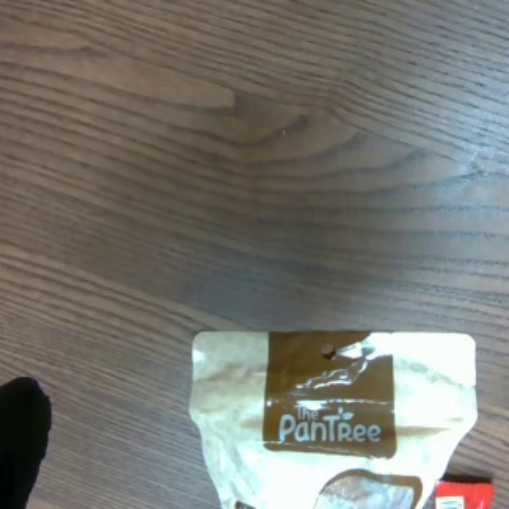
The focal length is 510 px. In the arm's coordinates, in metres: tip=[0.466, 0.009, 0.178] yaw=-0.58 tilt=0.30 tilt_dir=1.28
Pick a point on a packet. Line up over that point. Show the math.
Packet: pixel (333, 412)
Going straight down, the gripper lands at: (338, 234)
Offset right in the picture ≈ 0.000 m
Offset up in the picture ≈ -0.093 m
Picture right, in the arm's axes = (cos(yaw), sin(yaw)) = (cos(-0.58), sin(-0.58)) = (0.836, -0.548)
Picture up, in the arm's axes = (-sin(yaw), cos(yaw)) = (0.548, 0.836)
Move = offset right * picture right + offset up * picture up = 0.000 * (0.836, -0.548) + (-0.093) * (0.548, 0.836) = (-0.051, -0.078) m
Target = tip + move = (0.466, 0.009) + (-0.051, -0.078) = (0.415, -0.069) m
Distance to move = sqrt((-0.051)^2 + (-0.078)^2) = 0.093 m
Already lined up (within 0.02 m)? 0.093 >= 0.02, so no
